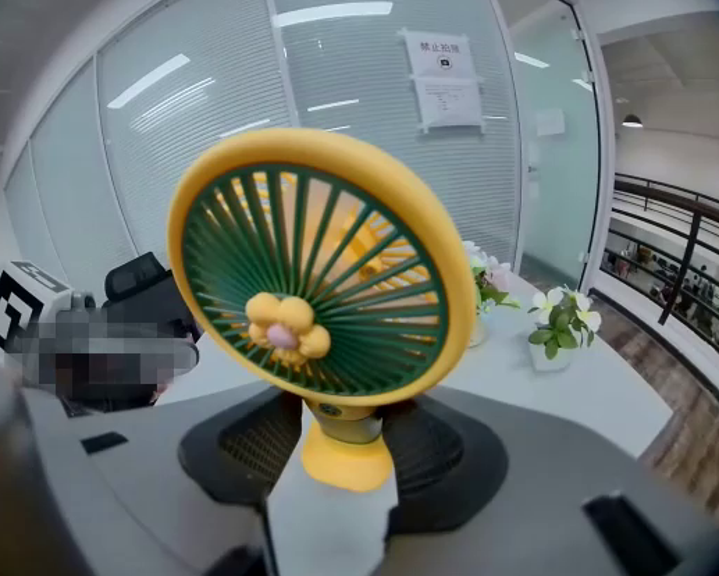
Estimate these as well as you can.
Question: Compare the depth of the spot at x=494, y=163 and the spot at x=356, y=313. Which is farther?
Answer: Farther: the spot at x=494, y=163

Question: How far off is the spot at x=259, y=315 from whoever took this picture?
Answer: The spot at x=259, y=315 sits about 6.6 centimetres away.

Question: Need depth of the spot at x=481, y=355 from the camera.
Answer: Somewhere near 37.0 centimetres.

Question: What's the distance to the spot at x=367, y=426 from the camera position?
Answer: 10.2 centimetres from the camera.

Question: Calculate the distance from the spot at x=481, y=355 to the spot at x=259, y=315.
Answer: About 42.3 centimetres.

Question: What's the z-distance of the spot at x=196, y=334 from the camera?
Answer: The camera is 85.7 centimetres from the spot at x=196, y=334.

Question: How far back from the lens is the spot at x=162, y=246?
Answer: Roughly 84.6 centimetres.

